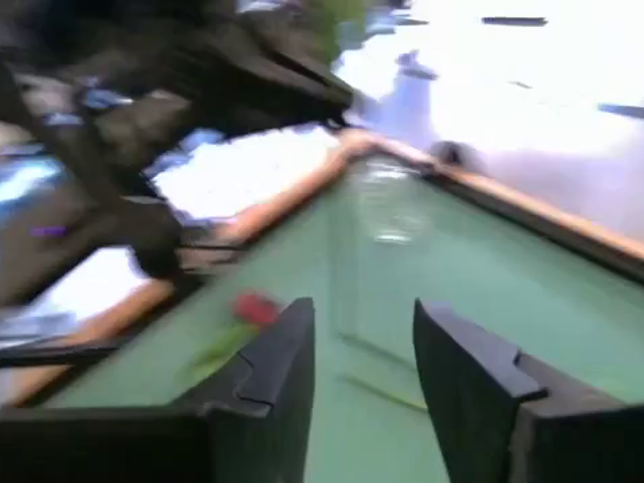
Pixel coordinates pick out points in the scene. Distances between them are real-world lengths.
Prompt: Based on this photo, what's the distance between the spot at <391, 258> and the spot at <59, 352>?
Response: about 469 millimetres

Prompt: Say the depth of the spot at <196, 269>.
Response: about 684 millimetres

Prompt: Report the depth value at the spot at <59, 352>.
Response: about 602 millimetres

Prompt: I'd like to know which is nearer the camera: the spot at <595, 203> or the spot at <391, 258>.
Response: the spot at <391, 258>

